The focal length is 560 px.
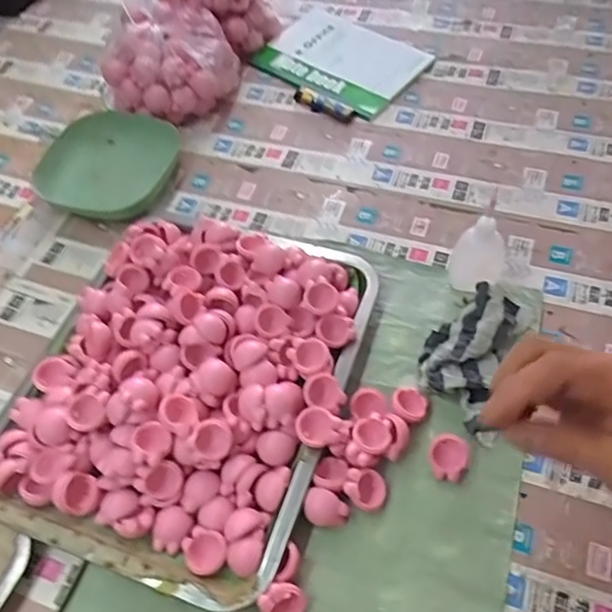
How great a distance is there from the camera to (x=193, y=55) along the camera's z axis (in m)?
0.636

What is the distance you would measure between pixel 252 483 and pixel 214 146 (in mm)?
405

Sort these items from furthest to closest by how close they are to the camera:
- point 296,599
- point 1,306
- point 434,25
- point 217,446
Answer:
point 434,25 → point 1,306 → point 217,446 → point 296,599

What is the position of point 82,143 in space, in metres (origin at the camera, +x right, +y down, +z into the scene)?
(-0.260, -0.189, 0.661)

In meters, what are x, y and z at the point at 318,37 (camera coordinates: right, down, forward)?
(0.017, -0.356, 0.745)

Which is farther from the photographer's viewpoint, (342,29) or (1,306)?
(342,29)

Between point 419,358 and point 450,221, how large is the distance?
158 mm

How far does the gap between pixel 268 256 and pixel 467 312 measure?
7.18 inches

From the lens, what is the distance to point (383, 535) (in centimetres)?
41.0

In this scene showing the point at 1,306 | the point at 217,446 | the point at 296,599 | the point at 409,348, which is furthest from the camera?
the point at 1,306

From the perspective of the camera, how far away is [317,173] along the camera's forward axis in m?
0.616

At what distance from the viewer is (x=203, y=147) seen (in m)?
0.657

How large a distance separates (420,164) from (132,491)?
1.410ft

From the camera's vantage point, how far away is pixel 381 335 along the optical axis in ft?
1.635

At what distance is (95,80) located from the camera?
2.413ft

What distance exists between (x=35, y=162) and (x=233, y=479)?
0.466 m

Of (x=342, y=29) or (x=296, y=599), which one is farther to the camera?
(x=342, y=29)

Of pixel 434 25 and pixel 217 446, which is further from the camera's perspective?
pixel 434 25

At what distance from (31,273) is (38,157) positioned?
0.173m

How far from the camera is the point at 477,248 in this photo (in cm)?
46.0

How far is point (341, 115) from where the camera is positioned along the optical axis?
25.55 inches

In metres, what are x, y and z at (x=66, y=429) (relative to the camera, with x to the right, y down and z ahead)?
(-0.184, 0.095, 0.437)

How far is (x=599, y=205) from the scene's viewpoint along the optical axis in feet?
1.785
